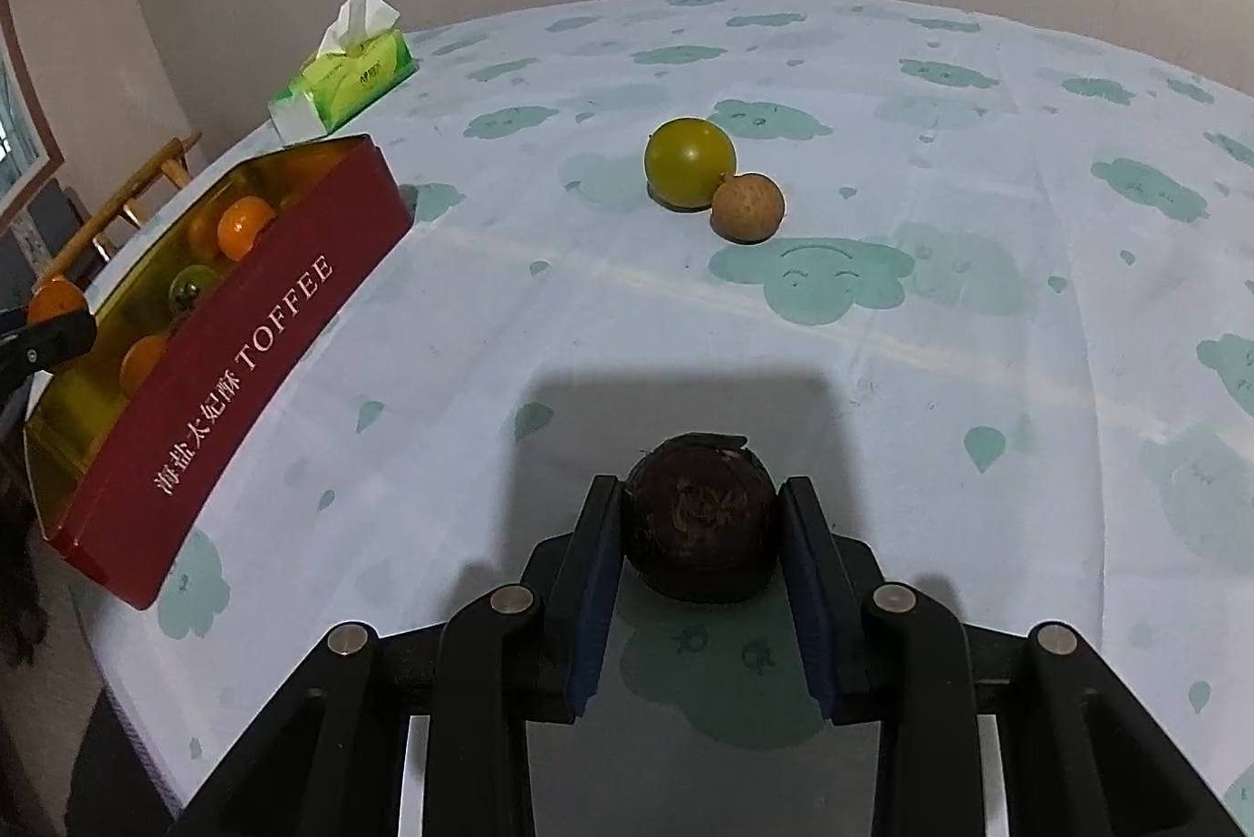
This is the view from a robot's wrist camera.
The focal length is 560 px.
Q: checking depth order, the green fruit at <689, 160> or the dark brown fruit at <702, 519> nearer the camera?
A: the dark brown fruit
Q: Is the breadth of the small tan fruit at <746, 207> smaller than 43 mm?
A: yes
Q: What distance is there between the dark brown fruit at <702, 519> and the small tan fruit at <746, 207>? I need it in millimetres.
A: about 117 mm
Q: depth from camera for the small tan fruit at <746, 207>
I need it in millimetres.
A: about 187 mm
